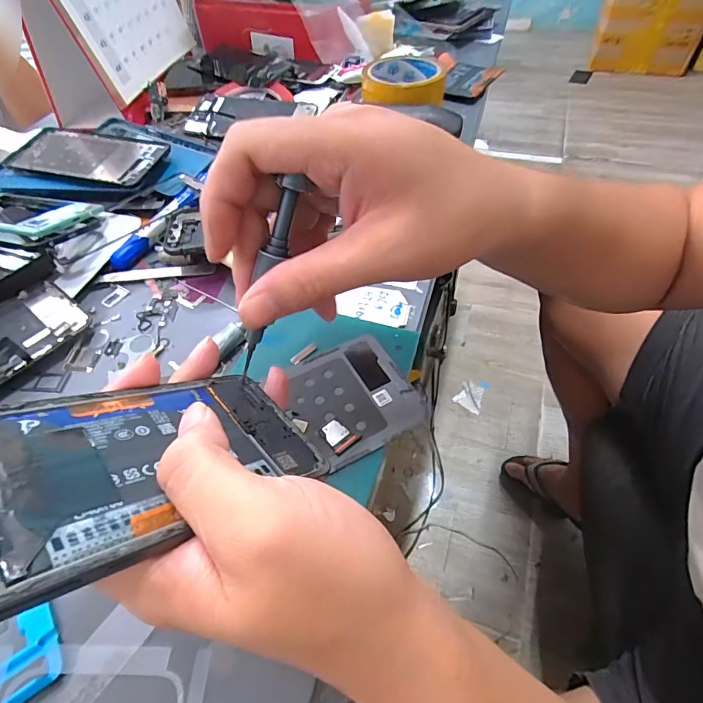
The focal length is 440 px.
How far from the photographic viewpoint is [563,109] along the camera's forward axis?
210.3cm

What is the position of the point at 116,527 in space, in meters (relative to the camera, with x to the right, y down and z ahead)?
(-0.072, 0.054, 0.133)

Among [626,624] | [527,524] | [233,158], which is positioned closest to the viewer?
[233,158]

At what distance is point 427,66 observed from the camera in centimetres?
50.5

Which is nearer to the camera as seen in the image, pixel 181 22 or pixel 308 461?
pixel 308 461

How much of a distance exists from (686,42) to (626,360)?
7.268 ft

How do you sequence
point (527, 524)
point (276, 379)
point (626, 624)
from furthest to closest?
point (527, 524) > point (626, 624) > point (276, 379)

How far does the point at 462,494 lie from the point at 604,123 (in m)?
1.718

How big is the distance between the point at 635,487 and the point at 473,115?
1.639 ft

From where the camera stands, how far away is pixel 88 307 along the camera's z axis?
13.30 inches

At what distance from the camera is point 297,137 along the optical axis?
0.556 feet

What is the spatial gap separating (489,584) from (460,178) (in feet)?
2.889

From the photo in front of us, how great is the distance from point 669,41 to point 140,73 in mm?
2422

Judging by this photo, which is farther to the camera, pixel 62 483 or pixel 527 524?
pixel 527 524

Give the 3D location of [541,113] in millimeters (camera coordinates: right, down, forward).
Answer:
(920, -1154, 2102)

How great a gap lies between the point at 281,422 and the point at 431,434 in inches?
34.09

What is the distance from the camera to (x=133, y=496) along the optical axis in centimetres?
14.4

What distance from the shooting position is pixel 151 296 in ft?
1.127

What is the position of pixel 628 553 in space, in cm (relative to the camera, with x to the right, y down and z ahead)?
(32.8, 23.9, 53.0)

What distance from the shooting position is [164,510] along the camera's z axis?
143 mm

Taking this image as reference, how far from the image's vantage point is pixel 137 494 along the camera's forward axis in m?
0.146

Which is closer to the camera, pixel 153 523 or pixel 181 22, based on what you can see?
pixel 153 523

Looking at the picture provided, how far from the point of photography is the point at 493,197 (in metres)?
0.193
